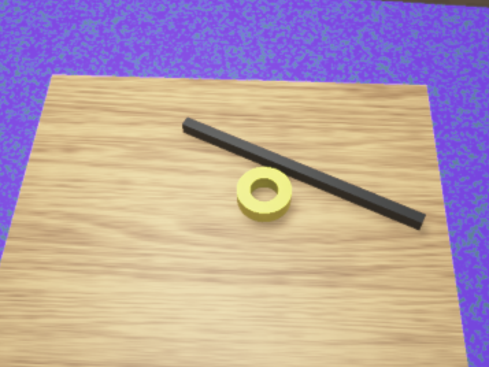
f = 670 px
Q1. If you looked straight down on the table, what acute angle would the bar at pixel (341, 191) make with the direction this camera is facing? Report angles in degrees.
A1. 62°.

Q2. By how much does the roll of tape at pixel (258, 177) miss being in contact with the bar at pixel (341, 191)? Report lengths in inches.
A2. 0.4in.

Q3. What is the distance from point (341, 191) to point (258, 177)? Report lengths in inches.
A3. 3.7in.

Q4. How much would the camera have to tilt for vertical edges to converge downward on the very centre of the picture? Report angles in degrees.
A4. 34°.

